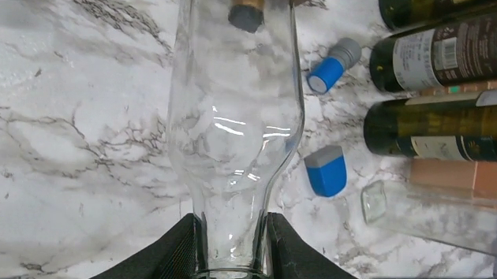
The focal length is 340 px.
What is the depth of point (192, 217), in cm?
13.3
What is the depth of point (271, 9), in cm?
15.7
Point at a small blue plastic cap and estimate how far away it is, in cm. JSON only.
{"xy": [325, 74], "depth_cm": 36.2}
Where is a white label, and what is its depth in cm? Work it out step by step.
Location: (411, 58)
Endpoints: (412, 35), (418, 90)
Apparent span = √((418 - 412)² + (90 - 35)²) = 55 px
Real span ≈ 6.2 cm
Depth = focal length · real span / apparent span = 340 · 6.2 / 55 = 38.3 cm
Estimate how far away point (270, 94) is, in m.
0.144
